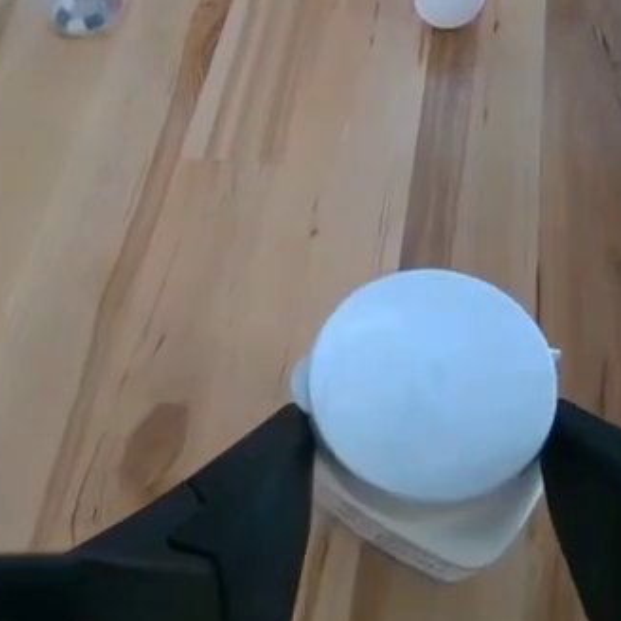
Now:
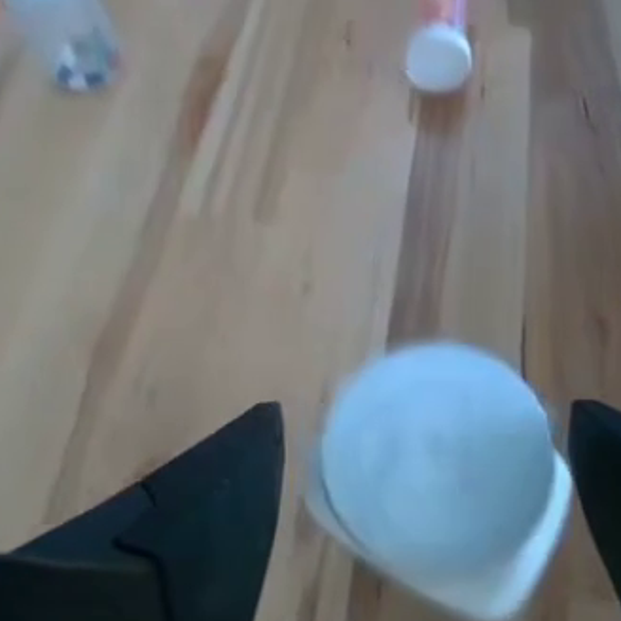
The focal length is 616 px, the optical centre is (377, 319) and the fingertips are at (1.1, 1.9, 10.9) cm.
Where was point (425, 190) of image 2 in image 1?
[435, 130]
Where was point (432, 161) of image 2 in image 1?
[443, 99]
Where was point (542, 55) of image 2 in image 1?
out of view
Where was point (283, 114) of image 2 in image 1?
[289, 52]
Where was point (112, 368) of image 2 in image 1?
[118, 321]
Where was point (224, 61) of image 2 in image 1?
[228, 1]
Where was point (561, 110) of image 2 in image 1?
[577, 42]
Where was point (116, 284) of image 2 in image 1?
[120, 234]
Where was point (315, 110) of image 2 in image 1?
[321, 48]
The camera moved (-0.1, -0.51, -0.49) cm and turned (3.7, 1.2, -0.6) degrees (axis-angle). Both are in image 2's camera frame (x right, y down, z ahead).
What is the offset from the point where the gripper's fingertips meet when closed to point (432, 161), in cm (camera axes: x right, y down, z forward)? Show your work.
In image 1: (443, 99)
Lens distortion: small
Corrected for the turn = (443, 99) rotated by (-3.7, -1.2, 0.6) degrees = (431, 144)
Disparity in y = 144 - 161 = -17 px
Pixels from centre = 144 - 319 = -175 px
Depth = (focal length * move down - pixels from centre * move ahead) / disparity = (616 * (-0.51) - (-175) * (-0.49)) / (-17) = (-314.16 - 85.75) / (-17) = -399.91 / (-17) = 23.5 cm
Right of the camera = (x - centre x) * depth / focal length = (432 - 377) * 23.5 / 616 = 2.1 cm
Down from the camera = (y - centre y) * depth / focal length = (161 - 319) * 23.5 / 616 = -6.0 cm
From the fingertips = (right, down, depth) - fingertips = (2.1, -6.0, 23.5) - (1.1, 1.9, 10.9) = (1.0, -7.9, 12.6) cm
Would closing now pinch that exact spot? no
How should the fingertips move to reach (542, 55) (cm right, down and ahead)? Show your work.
In image 1: out of view, so can't triangulate
Depth by eye ≈ 25.8 cm
Right of the camera = (x - centre x) * depth / focal length = (542 - 377) * 25.8 / 616 = 6.9 cm
Down from the camera = (y - centre y) * depth / focal length = (55 - 319) * 25.8 / 616 = -11.1 cm
From the fingertips = (right, down, depth) - fingertips = (6.9, -11.1, 25.8) - (1.1, 1.9, 10.9) = (5.8, -13.0, 14.9) cm
Would closing now pinch that exact spot? no
